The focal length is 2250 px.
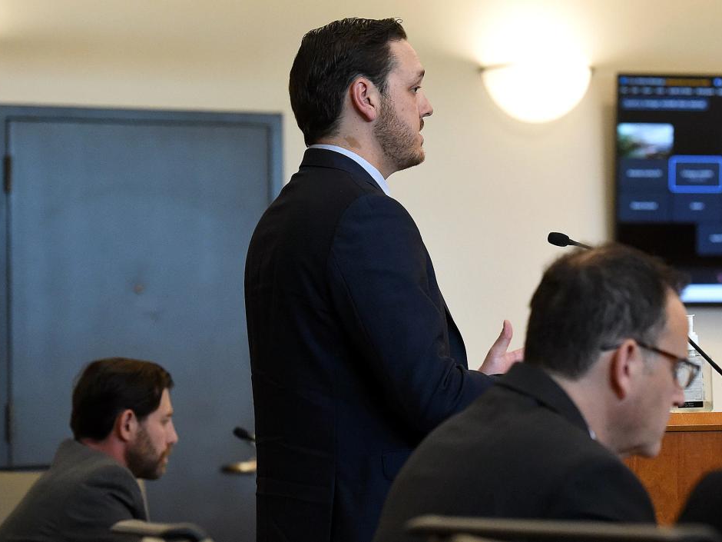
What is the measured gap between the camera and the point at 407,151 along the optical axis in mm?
4094

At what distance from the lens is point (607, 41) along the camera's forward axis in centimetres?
945

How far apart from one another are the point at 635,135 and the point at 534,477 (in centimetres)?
696

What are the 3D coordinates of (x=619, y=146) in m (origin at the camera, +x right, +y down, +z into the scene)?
(1.06, -0.51, 9.20)

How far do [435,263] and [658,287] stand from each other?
6438 millimetres

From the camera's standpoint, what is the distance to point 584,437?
8.03ft

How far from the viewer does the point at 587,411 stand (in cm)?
265

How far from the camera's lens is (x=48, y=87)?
851 centimetres

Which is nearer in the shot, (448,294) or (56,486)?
(56,486)

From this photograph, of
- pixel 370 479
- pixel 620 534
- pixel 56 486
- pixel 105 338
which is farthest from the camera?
pixel 105 338

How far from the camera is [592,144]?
30.8 feet

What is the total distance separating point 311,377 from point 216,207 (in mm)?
4997

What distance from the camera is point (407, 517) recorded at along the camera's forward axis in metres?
2.53

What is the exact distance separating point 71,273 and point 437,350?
5015 millimetres

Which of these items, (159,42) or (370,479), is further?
(159,42)

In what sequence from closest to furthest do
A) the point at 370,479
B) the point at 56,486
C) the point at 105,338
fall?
the point at 370,479
the point at 56,486
the point at 105,338

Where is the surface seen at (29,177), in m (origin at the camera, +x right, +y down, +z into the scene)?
(-1.24, -0.35, 8.44)

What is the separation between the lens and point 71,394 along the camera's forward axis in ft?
27.7

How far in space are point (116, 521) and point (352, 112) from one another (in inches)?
70.3

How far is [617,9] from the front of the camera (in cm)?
950

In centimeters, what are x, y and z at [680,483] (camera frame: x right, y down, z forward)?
(62, 42, 438)

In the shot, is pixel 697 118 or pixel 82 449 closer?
pixel 82 449

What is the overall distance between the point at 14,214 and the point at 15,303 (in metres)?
0.33
